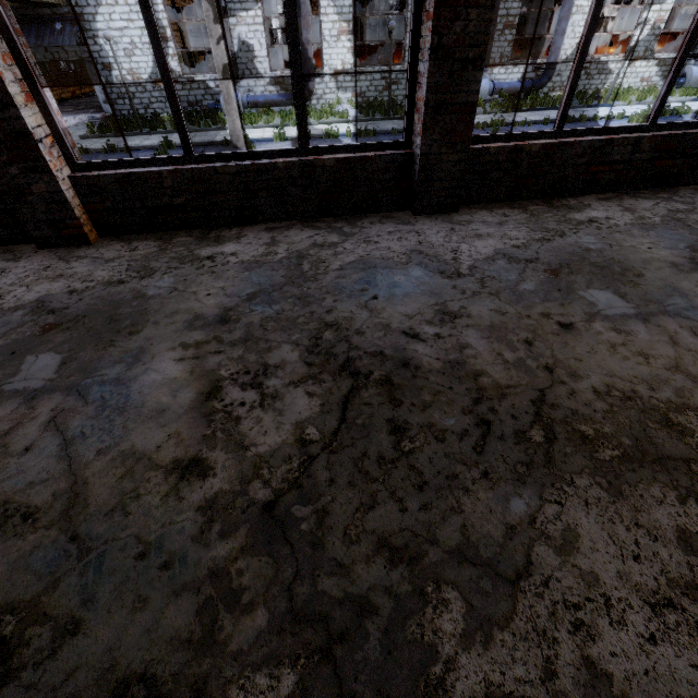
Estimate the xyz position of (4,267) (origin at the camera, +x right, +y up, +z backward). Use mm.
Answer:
(-3690, 871, -3742)

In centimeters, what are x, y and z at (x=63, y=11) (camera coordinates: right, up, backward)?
(-1310, 1551, -1603)

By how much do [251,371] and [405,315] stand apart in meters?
1.30

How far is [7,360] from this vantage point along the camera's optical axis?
261 cm

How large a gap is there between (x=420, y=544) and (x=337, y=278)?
2417mm

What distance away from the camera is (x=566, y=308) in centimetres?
290

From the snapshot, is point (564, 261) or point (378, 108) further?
point (378, 108)

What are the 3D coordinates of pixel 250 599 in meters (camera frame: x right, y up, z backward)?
(-0.41, -1.04, -1.44)

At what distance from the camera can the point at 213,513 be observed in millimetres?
1714

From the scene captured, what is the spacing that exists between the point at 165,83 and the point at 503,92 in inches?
890

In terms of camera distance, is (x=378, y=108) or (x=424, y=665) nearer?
(x=424, y=665)

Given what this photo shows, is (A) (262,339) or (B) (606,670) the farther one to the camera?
(A) (262,339)

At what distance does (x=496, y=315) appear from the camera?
9.36ft

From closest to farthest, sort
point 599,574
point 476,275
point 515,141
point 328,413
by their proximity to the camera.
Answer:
point 599,574 < point 328,413 < point 476,275 < point 515,141

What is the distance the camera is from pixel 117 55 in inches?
679

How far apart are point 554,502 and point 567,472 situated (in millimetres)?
204

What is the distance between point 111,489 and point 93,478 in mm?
147

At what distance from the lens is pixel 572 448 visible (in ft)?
6.31

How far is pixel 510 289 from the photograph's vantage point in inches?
124

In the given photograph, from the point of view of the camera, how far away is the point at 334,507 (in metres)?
1.72

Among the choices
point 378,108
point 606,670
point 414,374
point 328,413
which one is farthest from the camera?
point 378,108

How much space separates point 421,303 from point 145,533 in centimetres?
244

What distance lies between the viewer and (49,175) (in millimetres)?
3604
